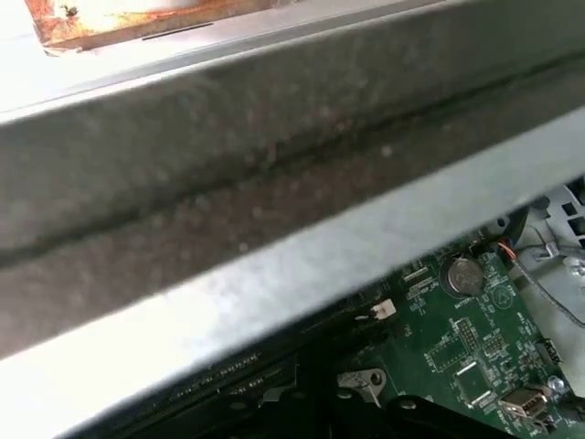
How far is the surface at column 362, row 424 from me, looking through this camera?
8.9cm
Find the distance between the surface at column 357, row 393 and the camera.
10.9cm
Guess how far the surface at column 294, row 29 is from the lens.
23.5cm
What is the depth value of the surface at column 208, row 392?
15.3cm
